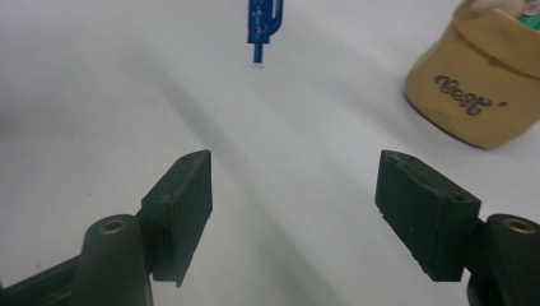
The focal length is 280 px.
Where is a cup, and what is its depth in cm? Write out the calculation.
Position in the image: (480, 82)
Edges: (448, 132), (524, 25)
Apparent span = sqrt((524 - 448)^2 + (132 - 25)^2) = 131 px
Real span: about 7.1 cm
Depth = focal length * real span / apparent span = 280 * 7.1 / 131 = 15.2 cm
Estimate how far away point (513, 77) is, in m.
0.14
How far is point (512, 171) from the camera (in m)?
0.17
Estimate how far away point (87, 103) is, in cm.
20.2
